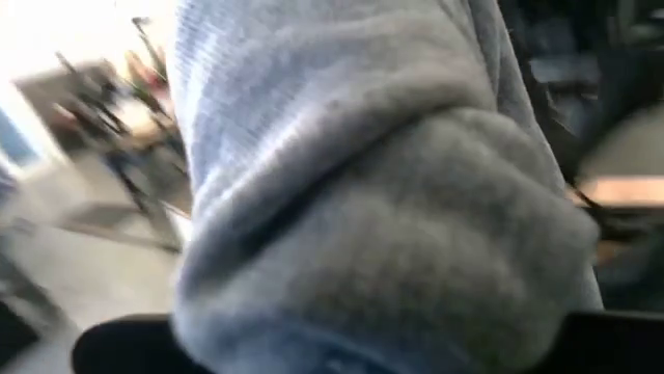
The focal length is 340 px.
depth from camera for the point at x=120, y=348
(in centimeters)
3.5 cm
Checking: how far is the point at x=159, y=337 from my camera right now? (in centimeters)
3.4 cm
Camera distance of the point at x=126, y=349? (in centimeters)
3.5 cm
